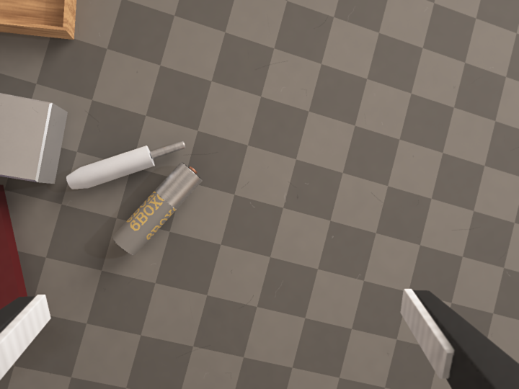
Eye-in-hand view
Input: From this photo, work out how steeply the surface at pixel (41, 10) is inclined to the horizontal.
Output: 0 deg
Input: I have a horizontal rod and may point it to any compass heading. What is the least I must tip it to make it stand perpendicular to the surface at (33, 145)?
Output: 90 deg
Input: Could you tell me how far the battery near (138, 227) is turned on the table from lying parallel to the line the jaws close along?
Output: 48 deg
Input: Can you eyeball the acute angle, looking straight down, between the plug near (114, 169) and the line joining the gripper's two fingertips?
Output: 19 deg
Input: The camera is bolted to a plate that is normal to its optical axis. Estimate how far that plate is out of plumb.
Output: 82 deg
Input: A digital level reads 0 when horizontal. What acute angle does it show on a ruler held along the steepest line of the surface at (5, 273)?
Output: 0 deg
